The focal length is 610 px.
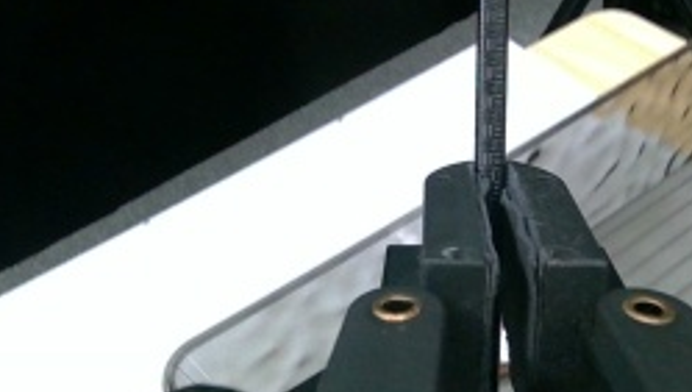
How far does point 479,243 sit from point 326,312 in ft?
0.481

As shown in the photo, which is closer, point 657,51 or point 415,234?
point 415,234

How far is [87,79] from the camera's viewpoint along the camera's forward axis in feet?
2.209

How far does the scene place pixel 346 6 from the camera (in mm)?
801

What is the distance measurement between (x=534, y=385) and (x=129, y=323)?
0.892ft

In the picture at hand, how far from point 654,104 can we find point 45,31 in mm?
595

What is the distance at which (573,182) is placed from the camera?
244 mm

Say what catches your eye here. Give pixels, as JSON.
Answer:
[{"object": "thin black chopstick", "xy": [487, 1]}]

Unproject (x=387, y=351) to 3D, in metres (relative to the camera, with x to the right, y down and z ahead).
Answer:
(0.004, 0.016, 0.062)

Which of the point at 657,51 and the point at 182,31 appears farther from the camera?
the point at 182,31

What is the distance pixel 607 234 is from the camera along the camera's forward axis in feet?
0.863

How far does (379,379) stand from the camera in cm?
5.8

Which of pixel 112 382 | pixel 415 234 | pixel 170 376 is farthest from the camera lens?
pixel 112 382

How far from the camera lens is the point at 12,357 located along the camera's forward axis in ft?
1.041

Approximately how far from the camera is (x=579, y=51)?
375mm

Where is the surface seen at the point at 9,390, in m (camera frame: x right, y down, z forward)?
(-0.152, 0.089, 0.304)

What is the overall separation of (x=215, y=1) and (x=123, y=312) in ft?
1.595

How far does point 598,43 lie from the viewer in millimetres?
375
